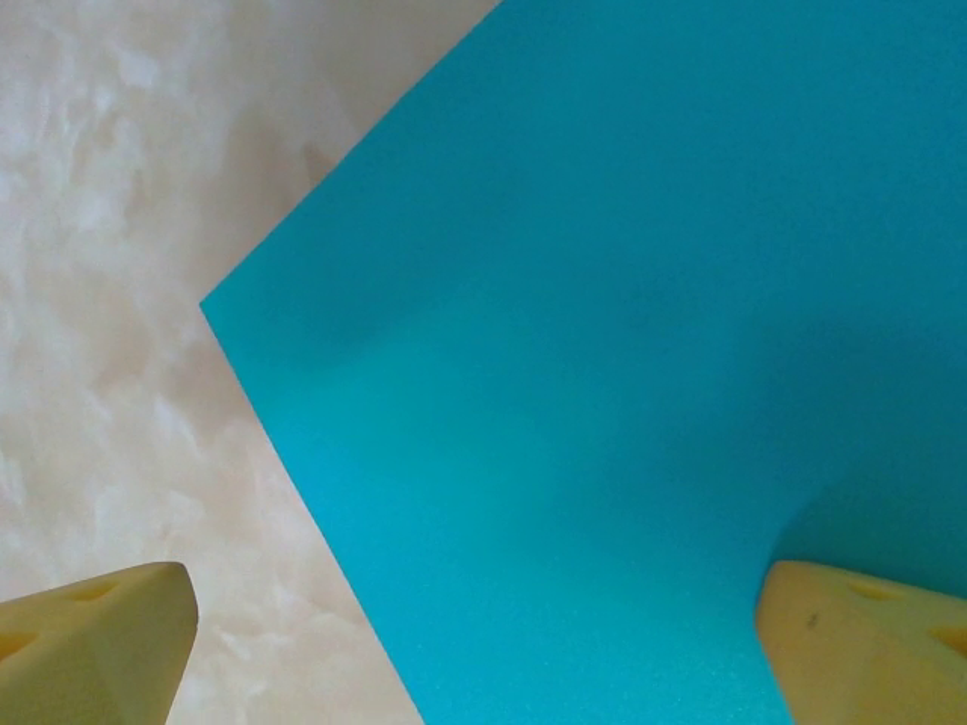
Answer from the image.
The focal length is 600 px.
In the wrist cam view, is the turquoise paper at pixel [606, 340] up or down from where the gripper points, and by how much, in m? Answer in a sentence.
Viewed through the wrist-mounted camera, the turquoise paper is displaced vertically from the gripper's boresight by 0.035 m up.
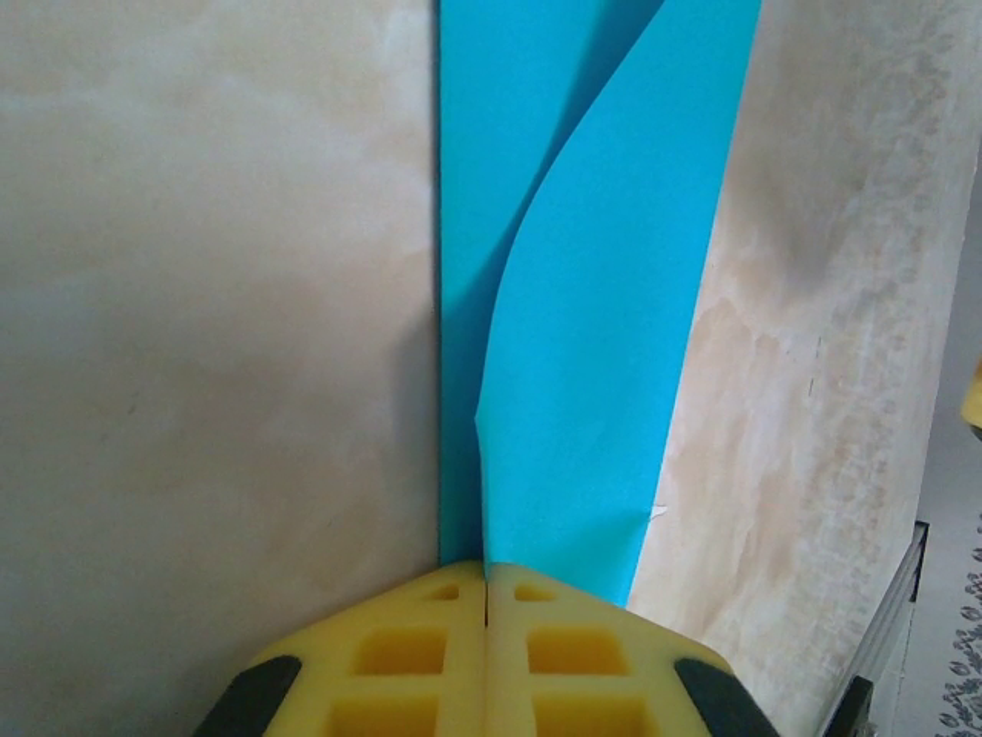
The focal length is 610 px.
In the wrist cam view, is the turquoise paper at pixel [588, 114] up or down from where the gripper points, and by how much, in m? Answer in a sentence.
Viewed through the wrist-mounted camera, the turquoise paper is displaced vertically from the gripper's boresight by 0.067 m up.
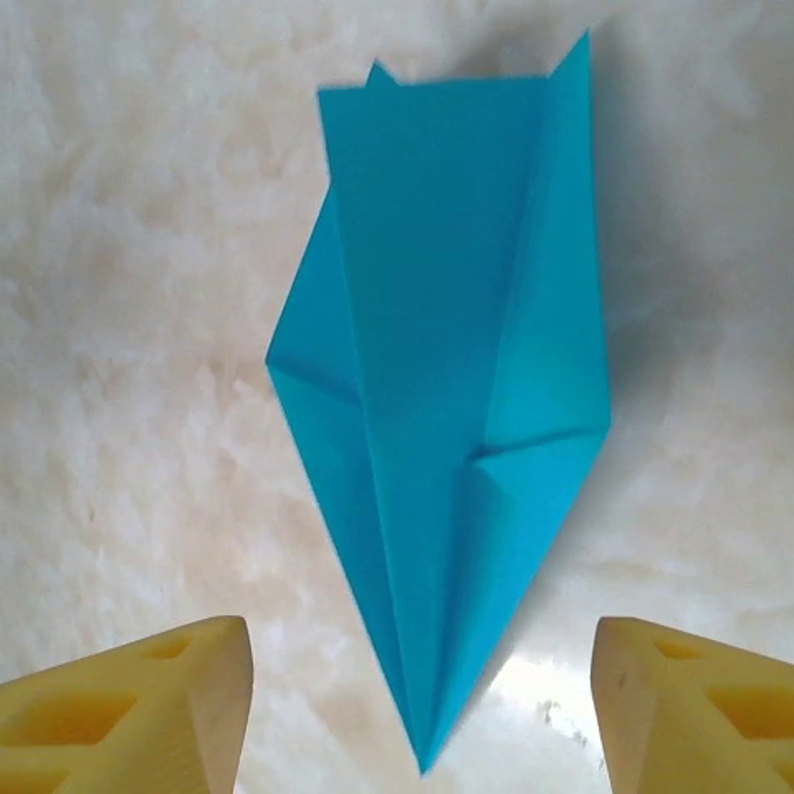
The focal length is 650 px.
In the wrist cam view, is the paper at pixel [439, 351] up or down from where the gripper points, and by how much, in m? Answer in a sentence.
Viewed through the wrist-mounted camera, the paper is displaced vertically from the gripper's boresight by 0.014 m up.
